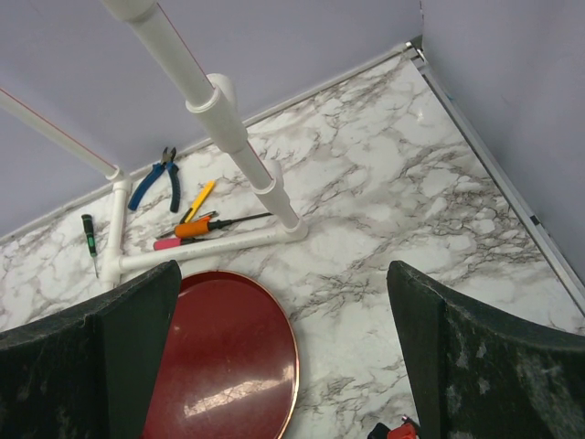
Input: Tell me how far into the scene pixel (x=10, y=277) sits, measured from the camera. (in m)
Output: 0.764
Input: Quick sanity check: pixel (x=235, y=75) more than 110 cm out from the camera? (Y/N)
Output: N
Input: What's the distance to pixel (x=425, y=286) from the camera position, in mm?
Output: 109
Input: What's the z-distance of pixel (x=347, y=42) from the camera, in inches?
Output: 25.7
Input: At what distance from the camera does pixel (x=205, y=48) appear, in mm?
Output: 590
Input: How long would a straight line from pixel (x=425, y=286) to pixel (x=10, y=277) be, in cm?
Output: 93.2
